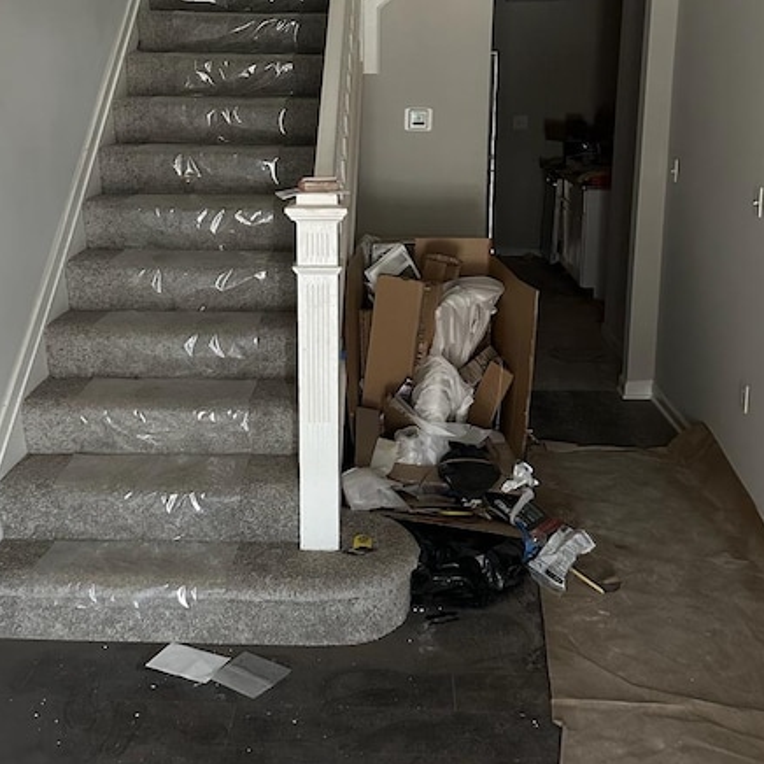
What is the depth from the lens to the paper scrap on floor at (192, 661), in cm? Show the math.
Opposite edges: (146, 668), (228, 656)
True span across the line of sight ~ 21.4 cm
Span in the image = sqrt((228 - 146)**2 + (668 - 656)**2) = 83 px
Focal length ~ 980 px
Distance = focal length * true span / span in the image = 980 * 21.4 / 83 = 252.7 cm
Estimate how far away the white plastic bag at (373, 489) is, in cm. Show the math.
Opposite edges: (343, 500), (404, 500)
True span across the line of sight ~ 19.2 cm
Span in the image = 404 - 343 = 61 px
Distance = focal length * true span / span in the image = 980 * 19.2 / 61 = 308.5 cm
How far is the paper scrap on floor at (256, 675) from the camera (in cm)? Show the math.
Opposite edges: (213, 680), (289, 672)
True span across the line of sight ~ 19.2 cm
Span in the image = sqrt((289 - 213)**2 + (680 - 672)**2) = 76 px
Distance = focal length * true span / span in the image = 980 * 19.2 / 76 = 247.6 cm
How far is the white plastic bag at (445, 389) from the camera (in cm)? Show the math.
Opposite edges: (441, 356), (441, 423)
True span across the line of sight ~ 24.0 cm
Span in the image = 423 - 356 = 67 px
Distance = focal length * true span / span in the image = 980 * 24.0 / 67 = 351.0 cm
